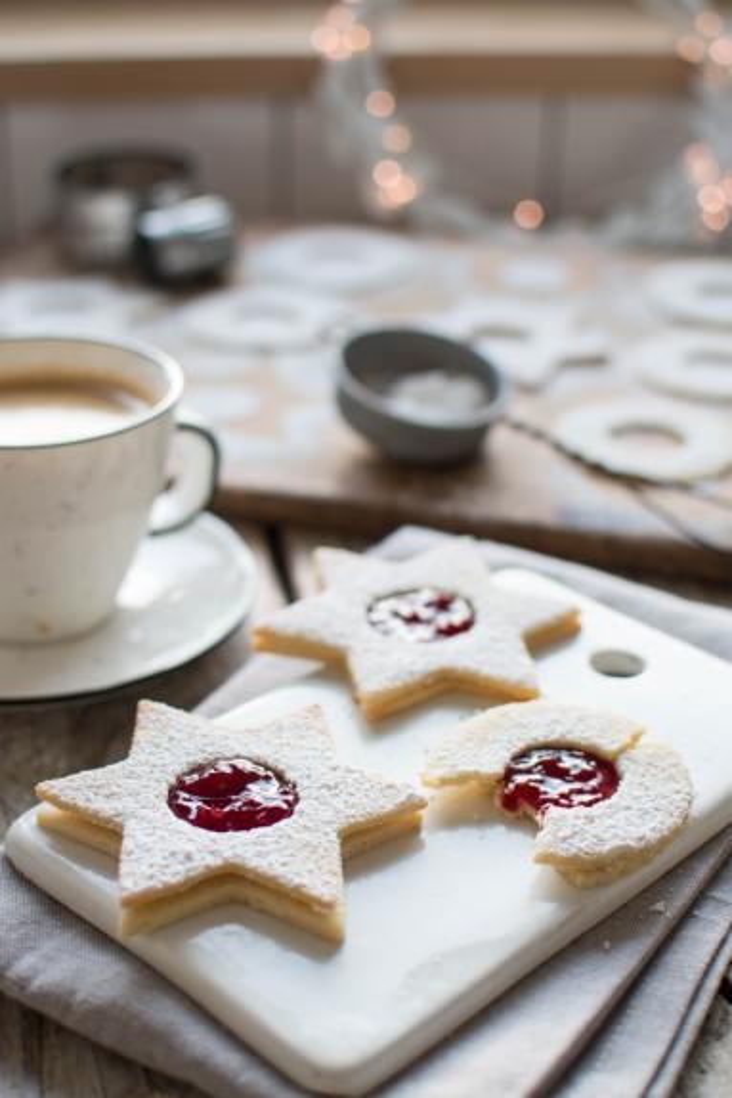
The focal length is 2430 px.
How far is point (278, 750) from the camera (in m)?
0.55
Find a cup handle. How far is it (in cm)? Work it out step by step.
Pixel: (188, 475)
Opposite edges: (169, 532), (203, 423)
Apparent size = √((203 − 169)² + (532 − 423)²) = 114 px
Physical size ≈ 3.2 cm
Distance from the camera = focal length × physical size ÷ apparent size = 2430 × 3.2 ÷ 114 = 68.2 cm
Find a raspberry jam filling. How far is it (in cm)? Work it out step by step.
Pixel: (232, 796)
Opposite edges: (169, 796), (297, 796)
Apparent size = 297 − 169 = 128 px
Physical size ≈ 2.8 cm
Distance from the camera = focal length × physical size ÷ apparent size = 2430 × 2.8 ÷ 128 = 53.2 cm
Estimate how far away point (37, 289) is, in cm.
92.1
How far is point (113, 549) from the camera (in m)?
0.64
